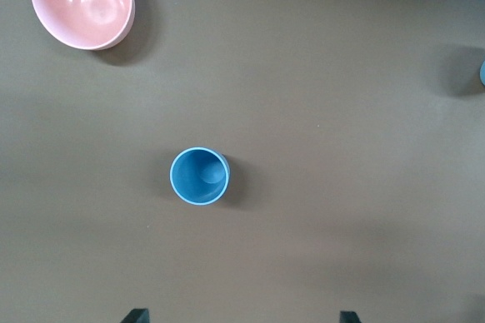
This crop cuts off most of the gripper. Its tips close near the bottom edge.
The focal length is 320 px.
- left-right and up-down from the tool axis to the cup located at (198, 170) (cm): left: 10.2; up: 6.7
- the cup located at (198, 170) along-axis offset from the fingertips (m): 0.384
